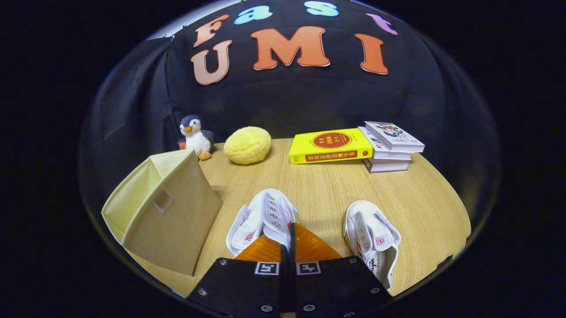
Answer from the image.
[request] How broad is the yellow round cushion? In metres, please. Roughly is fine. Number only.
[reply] 0.17
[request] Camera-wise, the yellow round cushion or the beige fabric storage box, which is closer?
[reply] beige fabric storage box
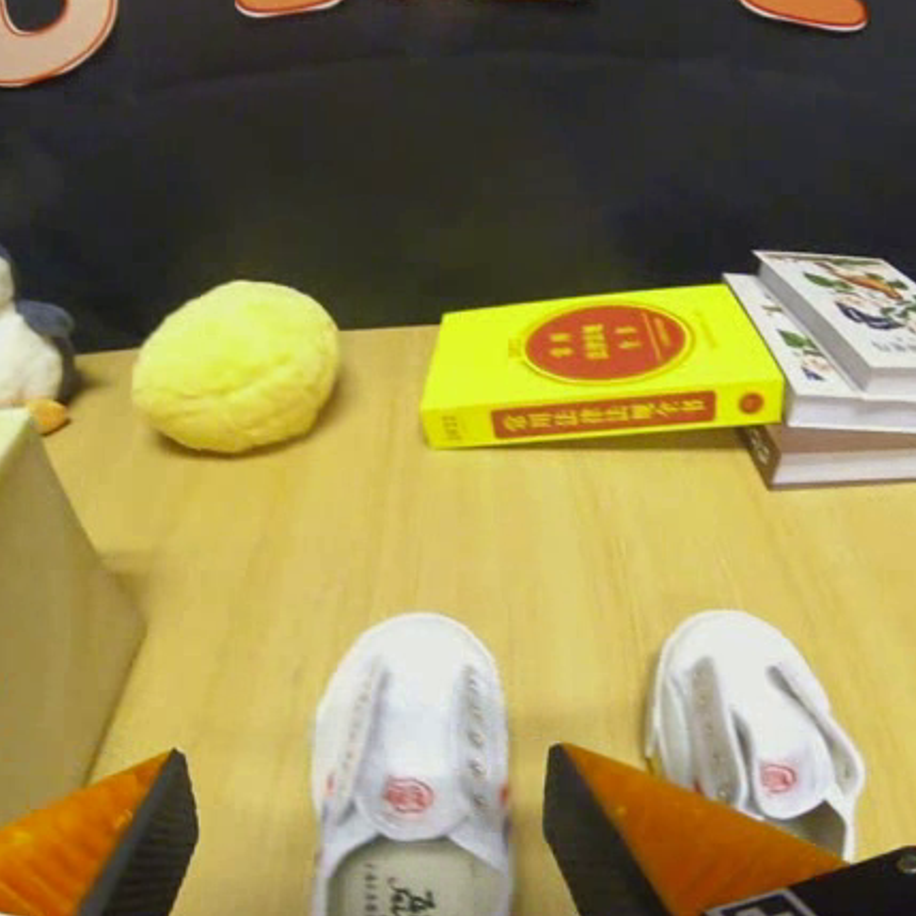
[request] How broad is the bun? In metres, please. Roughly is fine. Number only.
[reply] 0.16
